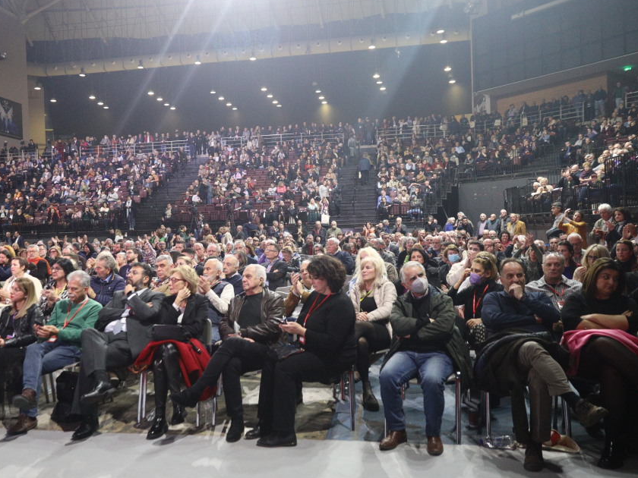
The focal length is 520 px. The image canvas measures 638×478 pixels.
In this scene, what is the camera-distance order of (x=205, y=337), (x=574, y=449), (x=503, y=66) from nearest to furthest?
(x=574, y=449), (x=205, y=337), (x=503, y=66)

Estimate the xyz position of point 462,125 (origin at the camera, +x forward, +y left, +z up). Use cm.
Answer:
(1988, -526, 420)

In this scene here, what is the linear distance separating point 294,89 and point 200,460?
26.3 meters

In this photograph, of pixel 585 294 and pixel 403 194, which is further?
pixel 403 194

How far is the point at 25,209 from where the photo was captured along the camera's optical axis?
17527 mm

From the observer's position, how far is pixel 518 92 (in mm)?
22613

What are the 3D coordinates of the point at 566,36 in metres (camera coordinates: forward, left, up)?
(19.96, -8.99, 7.41)

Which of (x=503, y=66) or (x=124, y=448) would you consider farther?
(x=503, y=66)

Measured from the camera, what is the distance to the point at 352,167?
62.5ft

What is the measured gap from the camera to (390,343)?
447 cm

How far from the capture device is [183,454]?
3.53 m

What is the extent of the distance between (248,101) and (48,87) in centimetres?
1130

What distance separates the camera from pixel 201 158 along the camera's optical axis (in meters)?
21.8

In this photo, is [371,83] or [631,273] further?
[371,83]

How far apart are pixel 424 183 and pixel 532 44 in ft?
29.2

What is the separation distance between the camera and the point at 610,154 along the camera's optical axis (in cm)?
1062

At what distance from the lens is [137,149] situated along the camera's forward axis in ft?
76.5

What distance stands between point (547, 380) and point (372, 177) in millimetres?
15070

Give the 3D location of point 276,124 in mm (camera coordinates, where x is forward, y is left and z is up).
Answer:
(29147, 2424, 6385)

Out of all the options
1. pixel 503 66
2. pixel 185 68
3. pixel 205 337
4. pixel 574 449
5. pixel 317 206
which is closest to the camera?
pixel 574 449

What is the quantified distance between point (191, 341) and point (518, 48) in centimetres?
2106

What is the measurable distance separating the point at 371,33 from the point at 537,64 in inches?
281

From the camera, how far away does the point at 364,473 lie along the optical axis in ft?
10.7
